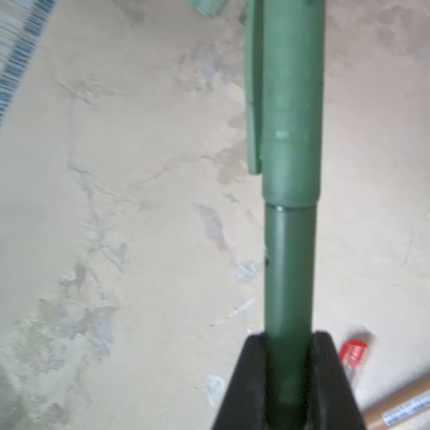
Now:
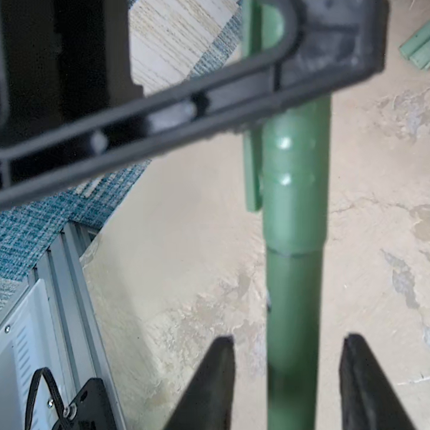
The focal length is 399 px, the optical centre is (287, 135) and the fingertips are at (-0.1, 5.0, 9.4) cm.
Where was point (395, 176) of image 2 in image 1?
[198, 129]
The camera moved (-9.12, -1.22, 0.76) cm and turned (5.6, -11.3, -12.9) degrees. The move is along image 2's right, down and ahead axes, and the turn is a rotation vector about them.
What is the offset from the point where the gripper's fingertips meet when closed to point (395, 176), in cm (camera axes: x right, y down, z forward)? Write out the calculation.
In image 1: (198, 129)
Lens distortion: small
Without the rotation = (198, 129) rotated by (-5.6, 11.3, 12.9) degrees = (277, 157)
Shift in x = 277 - 395 = -118 px
Pixels from centre = 277 - 287 = -10 px
Depth = (focal length · move right - pixels from centre · move ahead) / shift = (399 · (-9.12) - (-10) · 0.76) / (-118) = (-3638.88 - (-7.6)) / (-118) = -3631.28 / (-118) = 30.8 cm
Right of the camera ≈ 8.3 cm
Down from the camera ≈ 3.0 cm
From the fingertips = (right, down, depth) - fingertips = (8.3, 3.0, 30.8) - (-0.1, 5.0, 9.4) = (8.4, -2.0, 21.4) cm
Between the fingers? no
